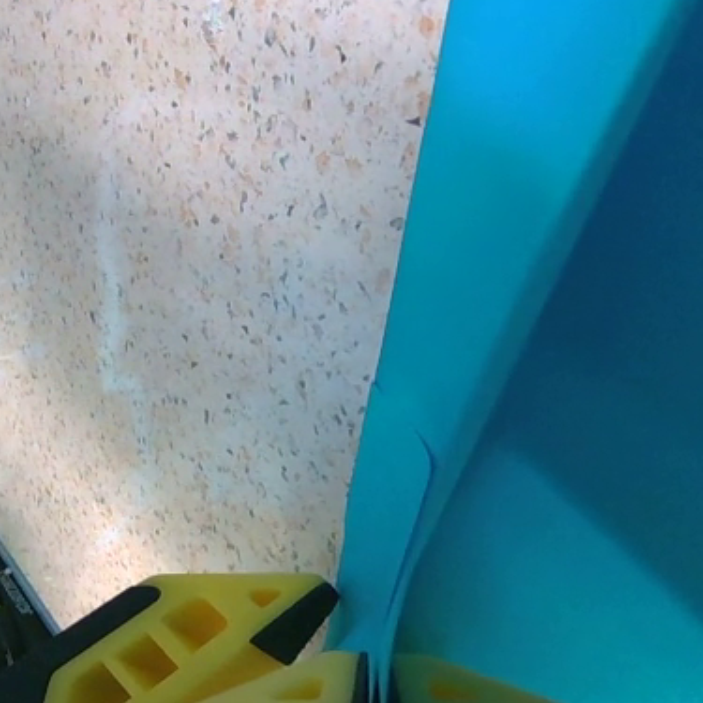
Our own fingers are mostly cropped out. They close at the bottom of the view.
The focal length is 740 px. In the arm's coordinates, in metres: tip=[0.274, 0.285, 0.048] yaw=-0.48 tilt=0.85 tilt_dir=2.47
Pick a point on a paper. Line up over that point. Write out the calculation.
Paper: at (698, 426)
Spot straight below the gripper: (559, 574)
Offset right in the image ≈ 0.019 m
Offset up in the image ≈ 0.030 m
Image right, in the arm's axes = (cos(yaw), sin(yaw)) = (cos(-0.48), sin(-0.48)) = (0.887, -0.462)
Image up, in the arm's axes = (-sin(yaw), cos(yaw)) = (0.462, 0.887)
Move = offset right × image right + offset up × image up = 0.019 × (0.887, -0.462) + 0.030 × (0.462, 0.887) = (0.031, 0.018) m
Goal = tip + move = (0.274, 0.285) + (0.031, 0.018) = (0.305, 0.303) m
Distance to move = √(0.031² + 0.018²) = 0.036 m
Already lined up (within 0.02 m)? 0.036 ≥ 0.02, so no
